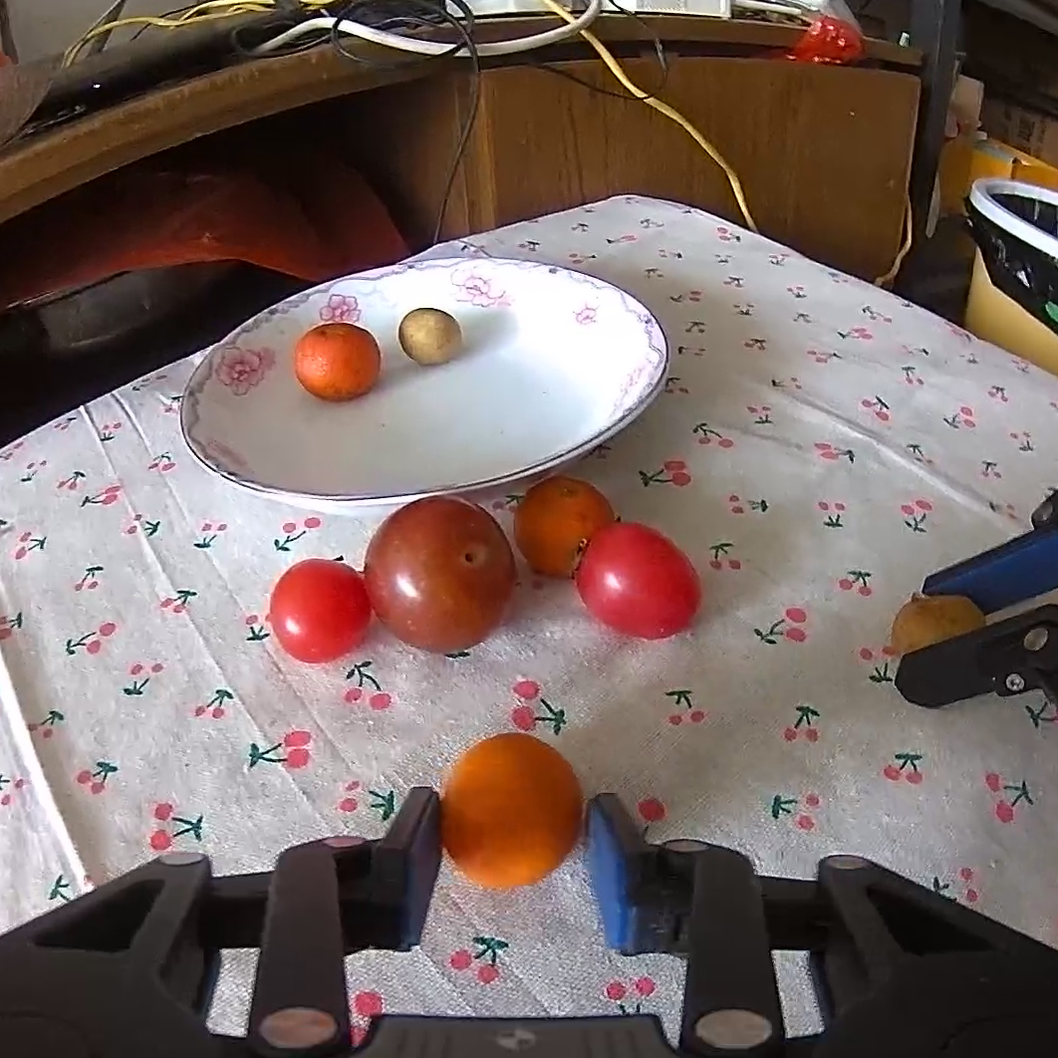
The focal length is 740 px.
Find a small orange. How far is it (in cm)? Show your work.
Pixel: (512, 809)
Edge pixels: (511, 732), (515, 888)
Size in pixels = √((515 - 511)² + (888 - 732)²) = 156 px
Real size ≈ 3.1 cm
Distance from the camera = focal length · real size / size in pixels = 740 · 3.1 / 156 = 14.7 cm
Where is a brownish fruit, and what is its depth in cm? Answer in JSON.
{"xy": [930, 623], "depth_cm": 17.9}
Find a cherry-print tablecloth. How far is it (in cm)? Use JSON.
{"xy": [12, 662], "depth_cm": 20.4}
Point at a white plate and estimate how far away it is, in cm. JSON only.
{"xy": [510, 423], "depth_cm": 26.5}
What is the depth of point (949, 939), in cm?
7.1
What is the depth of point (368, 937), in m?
0.099
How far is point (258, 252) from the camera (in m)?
0.366
